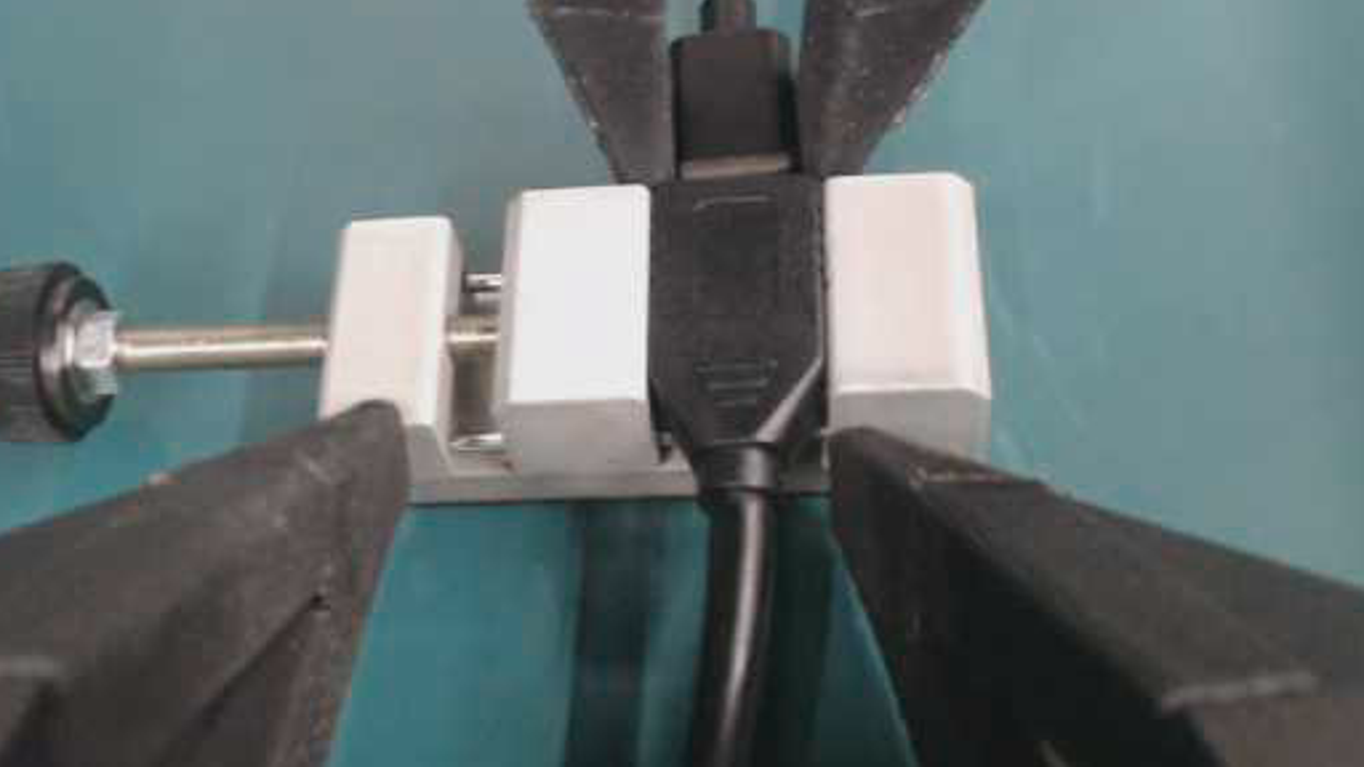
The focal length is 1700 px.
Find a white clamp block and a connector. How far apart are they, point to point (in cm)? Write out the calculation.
White clamp block: pixel (904, 304), depth ≈ 16.1 cm
Connector: pixel (736, 288), depth ≈ 16.4 cm
Offset across the image ≈ 1.6 cm
Depth offset = 16.4 - 16.1 = 0.3 cm
Total distance = √(offset across the image² + depth offset²) = √(1.6² + 0.3²) = 1.6 cm
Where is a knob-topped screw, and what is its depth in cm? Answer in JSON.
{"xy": [35, 352], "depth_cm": 16.8}
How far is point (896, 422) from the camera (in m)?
0.159
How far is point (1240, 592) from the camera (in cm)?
10.9
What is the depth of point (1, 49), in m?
0.221
